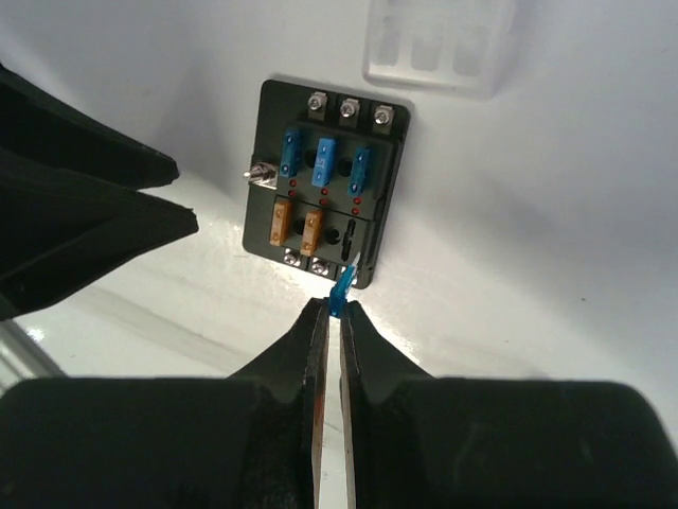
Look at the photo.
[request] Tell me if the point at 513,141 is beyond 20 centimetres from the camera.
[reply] No.
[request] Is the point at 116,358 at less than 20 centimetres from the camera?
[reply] No.
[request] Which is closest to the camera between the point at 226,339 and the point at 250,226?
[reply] The point at 250,226.
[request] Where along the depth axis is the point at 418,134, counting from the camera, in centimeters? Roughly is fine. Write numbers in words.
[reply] Eighteen centimetres.
